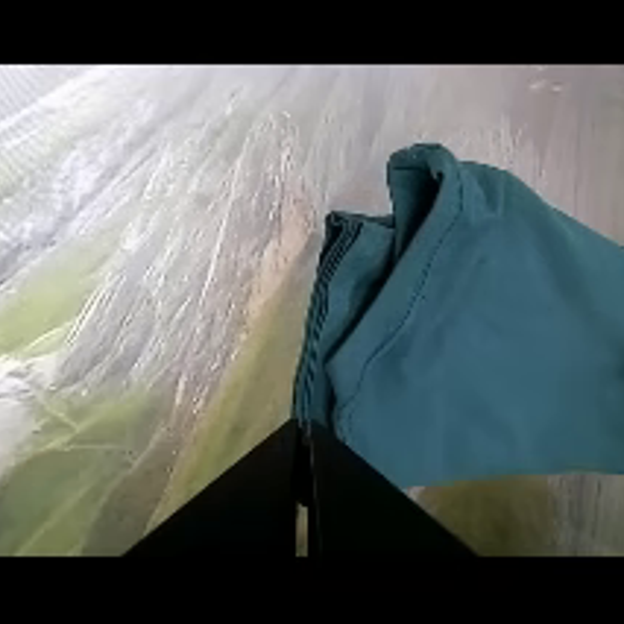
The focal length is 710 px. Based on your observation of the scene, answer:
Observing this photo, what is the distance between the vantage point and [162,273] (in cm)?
34.3

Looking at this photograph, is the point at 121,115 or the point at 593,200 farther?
the point at 593,200

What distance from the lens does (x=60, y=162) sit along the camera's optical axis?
0.31 metres

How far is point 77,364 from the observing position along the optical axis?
32.9cm

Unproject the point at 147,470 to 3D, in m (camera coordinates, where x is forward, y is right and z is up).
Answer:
(0.356, -0.084, -0.081)

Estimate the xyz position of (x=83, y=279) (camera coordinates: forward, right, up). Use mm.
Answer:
(323, -106, 15)

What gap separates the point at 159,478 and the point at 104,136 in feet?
0.56

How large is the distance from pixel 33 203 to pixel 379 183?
18.6cm

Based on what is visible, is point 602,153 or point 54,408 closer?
point 54,408

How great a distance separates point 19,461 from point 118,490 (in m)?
0.05

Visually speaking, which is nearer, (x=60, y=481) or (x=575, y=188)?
(x=60, y=481)

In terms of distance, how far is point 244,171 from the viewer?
354mm

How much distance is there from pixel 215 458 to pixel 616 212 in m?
0.34

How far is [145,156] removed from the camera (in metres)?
0.33

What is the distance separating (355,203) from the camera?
0.39m

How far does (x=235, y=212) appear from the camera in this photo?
35.7 cm

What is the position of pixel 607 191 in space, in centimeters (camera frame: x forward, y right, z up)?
(50.1, 20.7, 8.4)

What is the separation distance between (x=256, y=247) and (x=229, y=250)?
1.5 centimetres

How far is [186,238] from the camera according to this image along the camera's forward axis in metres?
0.35

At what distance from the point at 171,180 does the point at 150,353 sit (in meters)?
0.09

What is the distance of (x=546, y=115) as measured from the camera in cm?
45.8
